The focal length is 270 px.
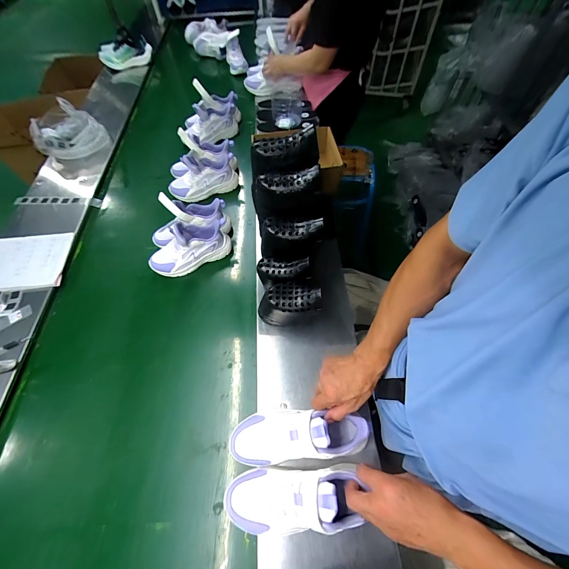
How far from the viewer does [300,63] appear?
3.380 ft

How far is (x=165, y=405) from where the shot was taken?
1.940 ft

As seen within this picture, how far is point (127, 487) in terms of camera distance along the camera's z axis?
0.510 m

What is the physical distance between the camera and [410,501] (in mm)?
340

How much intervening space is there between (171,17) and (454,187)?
79.63 inches

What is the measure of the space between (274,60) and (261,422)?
1283 mm

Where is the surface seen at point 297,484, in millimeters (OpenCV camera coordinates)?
(20, 319, 417)

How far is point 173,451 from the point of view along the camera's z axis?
1.780ft

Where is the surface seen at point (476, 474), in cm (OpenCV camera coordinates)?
(20.3, 20.1, 27.9)

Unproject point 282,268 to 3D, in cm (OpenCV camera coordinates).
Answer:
(-0.6, -3.6, 60.2)

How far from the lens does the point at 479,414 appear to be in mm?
254

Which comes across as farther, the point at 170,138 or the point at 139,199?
the point at 170,138

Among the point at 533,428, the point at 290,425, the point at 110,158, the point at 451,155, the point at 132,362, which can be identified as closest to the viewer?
the point at 533,428

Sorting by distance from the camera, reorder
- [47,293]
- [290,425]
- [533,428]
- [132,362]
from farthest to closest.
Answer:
[47,293] → [132,362] → [290,425] → [533,428]

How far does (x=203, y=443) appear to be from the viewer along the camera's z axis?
1.808ft

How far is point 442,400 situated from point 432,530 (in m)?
0.181

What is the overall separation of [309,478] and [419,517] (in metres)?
0.157

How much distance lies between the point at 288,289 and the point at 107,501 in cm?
54.1

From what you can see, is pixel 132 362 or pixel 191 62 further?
pixel 191 62

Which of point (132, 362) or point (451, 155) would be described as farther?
point (451, 155)

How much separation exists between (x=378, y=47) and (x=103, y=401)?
8.400ft

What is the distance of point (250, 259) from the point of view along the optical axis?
0.800 m

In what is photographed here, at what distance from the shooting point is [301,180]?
0.579 meters
